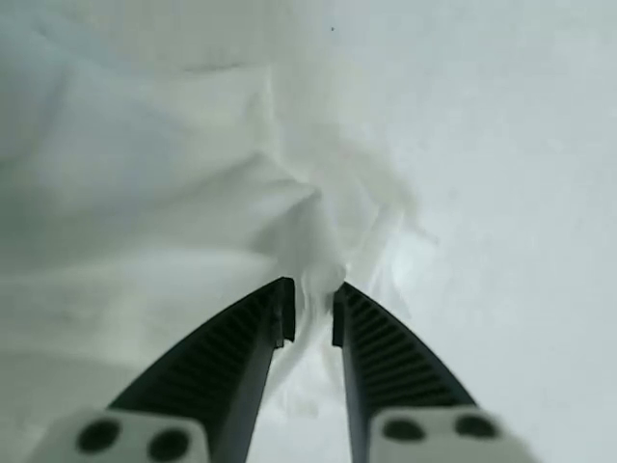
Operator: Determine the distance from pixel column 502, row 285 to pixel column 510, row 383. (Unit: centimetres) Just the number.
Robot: 4.8
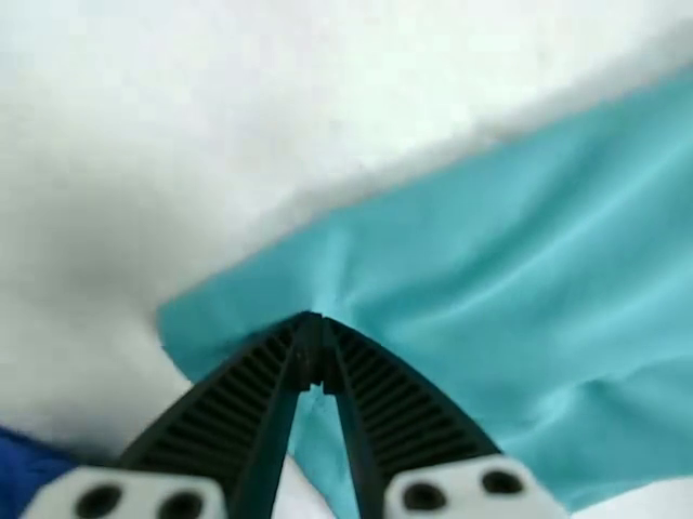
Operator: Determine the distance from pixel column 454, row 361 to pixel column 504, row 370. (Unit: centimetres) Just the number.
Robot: 1.5
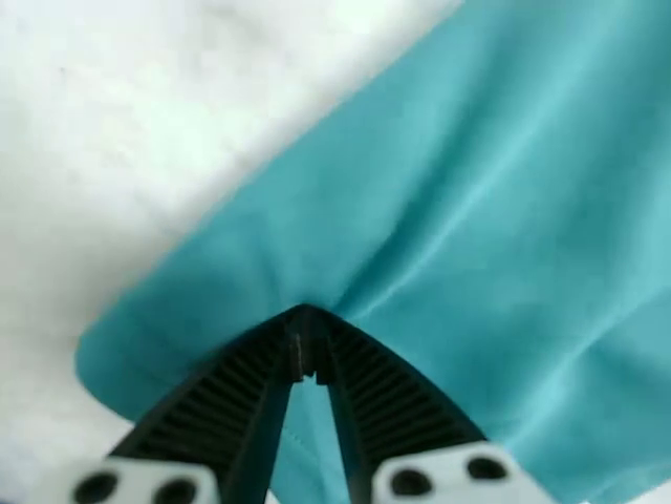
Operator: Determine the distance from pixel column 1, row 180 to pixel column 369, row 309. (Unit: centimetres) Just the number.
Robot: 9.1
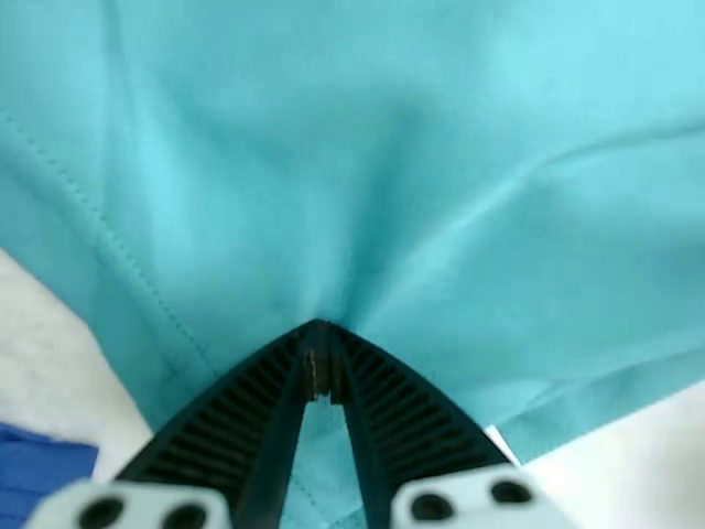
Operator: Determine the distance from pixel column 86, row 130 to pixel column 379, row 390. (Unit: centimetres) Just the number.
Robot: 7.9
